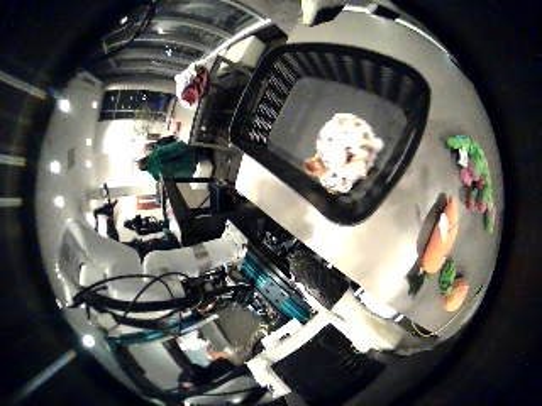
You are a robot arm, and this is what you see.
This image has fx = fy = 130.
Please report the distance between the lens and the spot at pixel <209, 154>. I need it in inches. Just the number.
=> 82.1
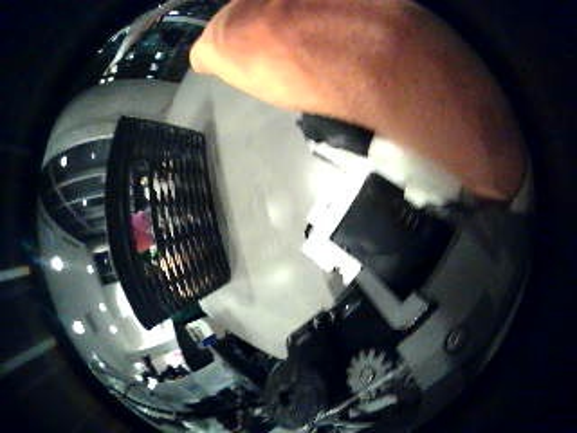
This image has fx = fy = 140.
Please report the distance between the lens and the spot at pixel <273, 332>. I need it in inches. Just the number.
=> 5.8
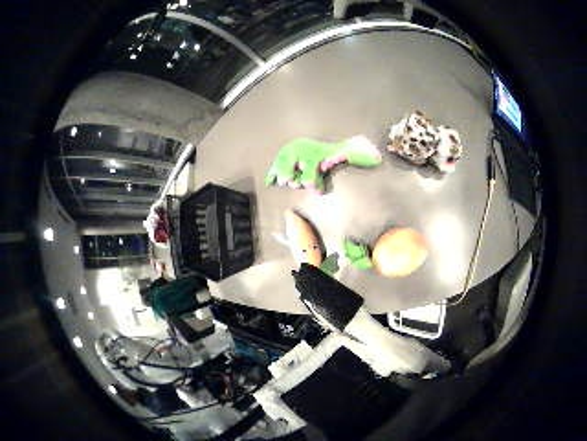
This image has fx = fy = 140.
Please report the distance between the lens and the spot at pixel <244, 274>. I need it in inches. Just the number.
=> 18.9
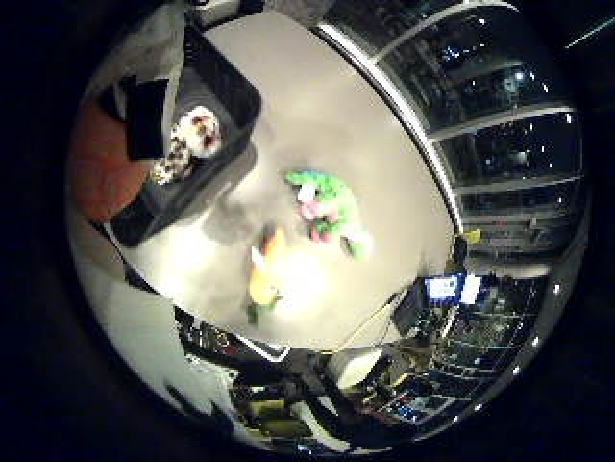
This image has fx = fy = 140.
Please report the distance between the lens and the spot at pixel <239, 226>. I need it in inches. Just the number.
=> 10.4
